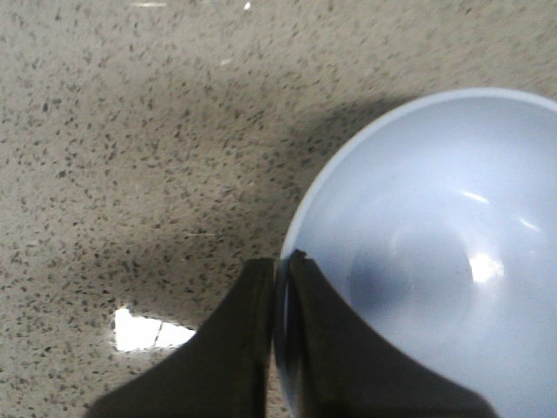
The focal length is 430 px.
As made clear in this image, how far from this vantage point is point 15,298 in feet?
0.56

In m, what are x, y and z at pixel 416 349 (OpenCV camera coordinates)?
(0.053, 0.062, 0.167)

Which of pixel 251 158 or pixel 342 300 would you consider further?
pixel 251 158

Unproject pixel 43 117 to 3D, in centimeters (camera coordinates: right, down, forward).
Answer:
(-9.7, -2.9, 17.7)

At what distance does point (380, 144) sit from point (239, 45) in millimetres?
82

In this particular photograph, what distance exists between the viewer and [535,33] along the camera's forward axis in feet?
0.65

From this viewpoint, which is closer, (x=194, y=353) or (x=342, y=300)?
(x=194, y=353)

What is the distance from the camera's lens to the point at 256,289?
0.10 metres

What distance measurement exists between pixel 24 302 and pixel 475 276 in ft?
0.59

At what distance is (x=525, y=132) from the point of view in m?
0.14

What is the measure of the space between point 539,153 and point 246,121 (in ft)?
0.36

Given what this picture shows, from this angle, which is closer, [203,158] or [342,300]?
[342,300]

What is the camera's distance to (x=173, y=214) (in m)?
0.18

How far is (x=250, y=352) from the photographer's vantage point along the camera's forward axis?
74mm

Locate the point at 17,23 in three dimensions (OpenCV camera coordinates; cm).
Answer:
(-10.9, -7.0, 18.0)

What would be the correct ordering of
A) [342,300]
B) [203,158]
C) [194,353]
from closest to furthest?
[194,353] → [342,300] → [203,158]

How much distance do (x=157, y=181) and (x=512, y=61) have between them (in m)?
0.17

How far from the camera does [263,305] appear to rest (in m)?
0.10

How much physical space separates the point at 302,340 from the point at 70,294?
12.2 cm

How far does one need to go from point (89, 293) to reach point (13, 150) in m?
0.07

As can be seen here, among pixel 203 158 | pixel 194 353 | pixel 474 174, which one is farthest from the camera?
pixel 203 158

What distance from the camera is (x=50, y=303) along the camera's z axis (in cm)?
17.2

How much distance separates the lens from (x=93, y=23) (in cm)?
18.2
